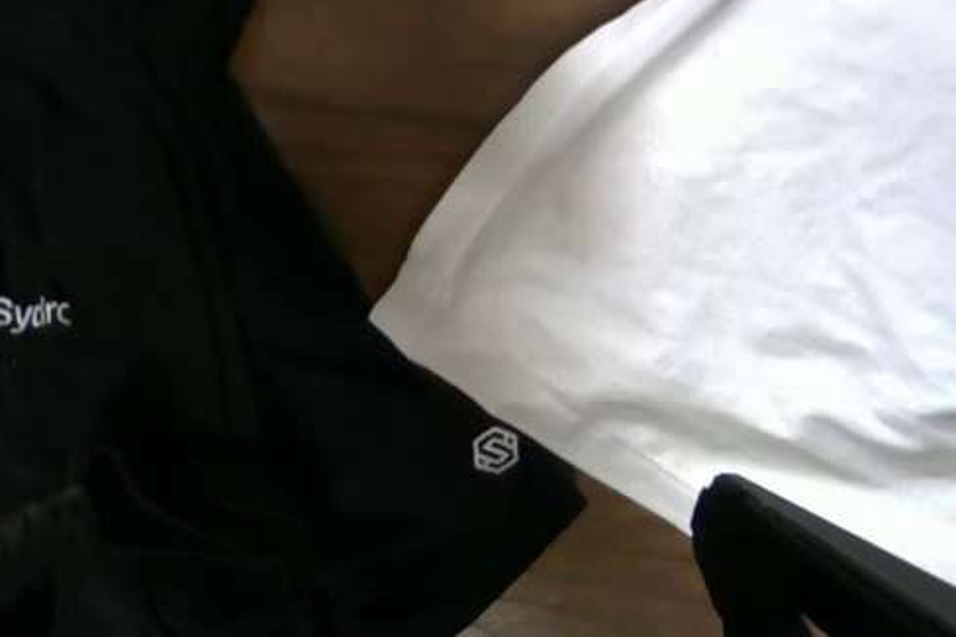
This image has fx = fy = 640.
To push the black garment at [145, 355] off the farther of the photo's left and right edges, which side of it do I poke, right or left?
Left.

To drag the black garment at [145, 355] away from the centre of the photo, which way should it be pulled, right or left?
Left.

